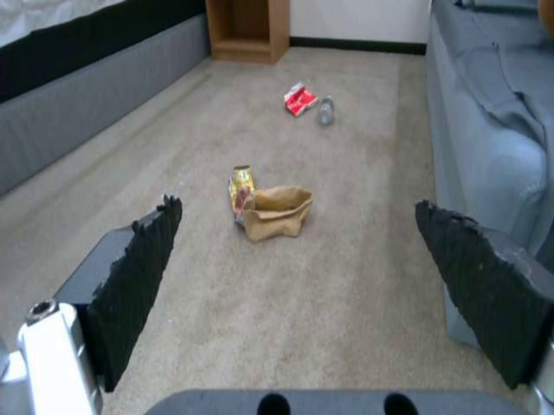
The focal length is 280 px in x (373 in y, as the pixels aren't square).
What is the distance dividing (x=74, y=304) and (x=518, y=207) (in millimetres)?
416

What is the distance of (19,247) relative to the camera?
72.0 centimetres

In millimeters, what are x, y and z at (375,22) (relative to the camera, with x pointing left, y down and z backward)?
(-579, -826, -1643)

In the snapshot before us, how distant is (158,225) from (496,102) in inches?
18.92

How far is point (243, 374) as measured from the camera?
490 mm

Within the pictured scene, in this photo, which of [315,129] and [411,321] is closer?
[411,321]

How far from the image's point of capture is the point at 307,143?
1010mm

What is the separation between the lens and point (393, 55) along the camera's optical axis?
1653mm

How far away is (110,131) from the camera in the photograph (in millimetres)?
1144

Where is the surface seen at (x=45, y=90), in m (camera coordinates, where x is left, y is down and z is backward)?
(0.776, -0.300, -0.931)

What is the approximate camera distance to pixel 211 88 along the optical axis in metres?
1.414

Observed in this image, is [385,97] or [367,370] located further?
[385,97]

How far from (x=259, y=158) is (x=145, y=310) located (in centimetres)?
88.3

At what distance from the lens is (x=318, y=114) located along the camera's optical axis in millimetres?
1079

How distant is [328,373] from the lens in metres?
0.485

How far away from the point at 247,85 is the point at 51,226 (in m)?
0.960

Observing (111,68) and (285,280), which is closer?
(285,280)

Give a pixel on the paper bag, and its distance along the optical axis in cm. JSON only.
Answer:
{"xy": [277, 216], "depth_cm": 69.5}
